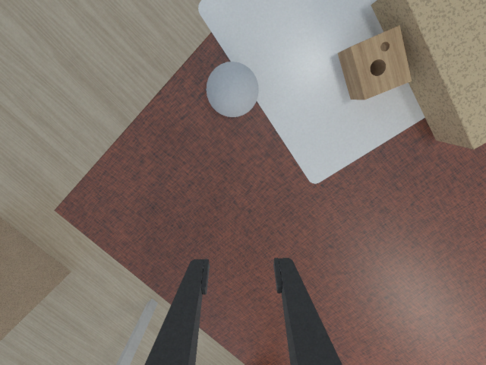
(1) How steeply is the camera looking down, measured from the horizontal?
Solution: Roughly 72 degrees.
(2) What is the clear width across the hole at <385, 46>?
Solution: Roughly 1 centimetre.
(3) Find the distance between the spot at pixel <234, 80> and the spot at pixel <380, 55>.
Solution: Roughly 17 centimetres.
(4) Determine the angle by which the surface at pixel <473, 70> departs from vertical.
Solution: Roughly 90 degrees.
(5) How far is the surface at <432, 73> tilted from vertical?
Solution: Roughly 0 degrees.
